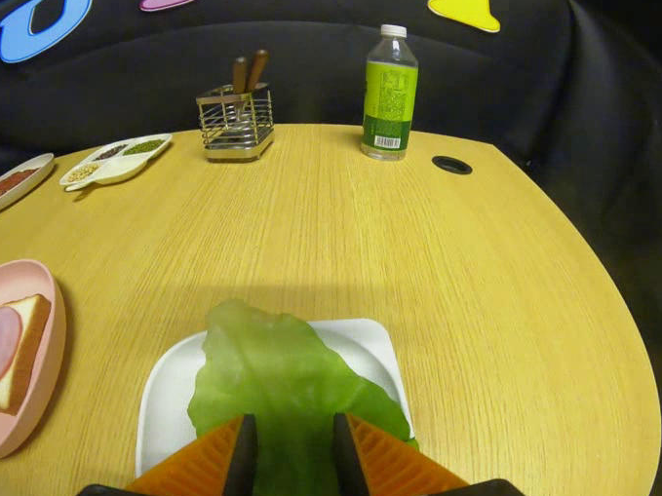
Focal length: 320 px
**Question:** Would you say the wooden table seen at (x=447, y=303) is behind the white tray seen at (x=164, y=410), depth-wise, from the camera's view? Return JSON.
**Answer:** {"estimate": true}

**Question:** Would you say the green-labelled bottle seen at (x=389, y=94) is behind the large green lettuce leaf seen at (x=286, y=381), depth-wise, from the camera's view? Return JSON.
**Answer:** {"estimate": true}

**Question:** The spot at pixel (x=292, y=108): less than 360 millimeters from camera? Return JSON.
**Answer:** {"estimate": false}

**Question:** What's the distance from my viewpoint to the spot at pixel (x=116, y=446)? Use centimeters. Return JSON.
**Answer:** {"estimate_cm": 11.4}

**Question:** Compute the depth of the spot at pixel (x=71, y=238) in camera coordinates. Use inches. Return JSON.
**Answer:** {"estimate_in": 10.7}

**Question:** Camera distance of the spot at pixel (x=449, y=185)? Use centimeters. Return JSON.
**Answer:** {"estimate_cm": 36.9}

